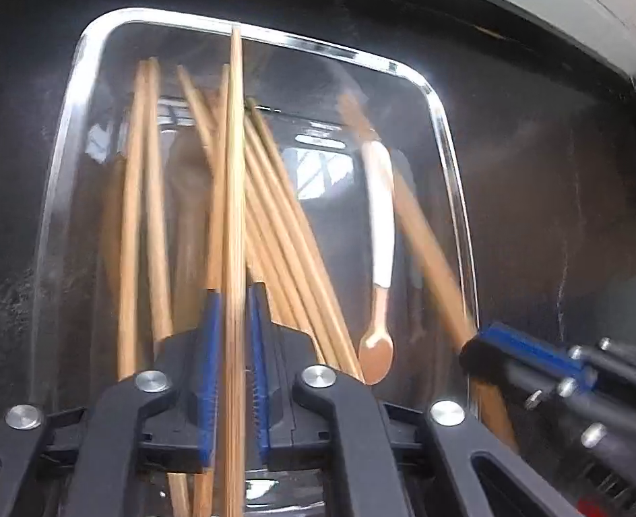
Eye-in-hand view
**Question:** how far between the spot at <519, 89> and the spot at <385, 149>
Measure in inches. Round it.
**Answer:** 10 inches

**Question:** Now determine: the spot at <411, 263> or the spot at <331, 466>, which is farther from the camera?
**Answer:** the spot at <411, 263>

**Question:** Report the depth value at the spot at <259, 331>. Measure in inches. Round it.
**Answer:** 4 inches

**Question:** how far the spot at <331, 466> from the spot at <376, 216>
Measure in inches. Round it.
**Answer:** 7 inches

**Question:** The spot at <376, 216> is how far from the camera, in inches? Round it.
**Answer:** 10 inches

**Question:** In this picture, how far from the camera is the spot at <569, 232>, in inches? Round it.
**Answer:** 15 inches

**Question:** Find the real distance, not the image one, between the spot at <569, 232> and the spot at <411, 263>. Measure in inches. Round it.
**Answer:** 9 inches

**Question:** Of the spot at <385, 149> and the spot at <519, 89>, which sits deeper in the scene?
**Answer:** the spot at <519, 89>

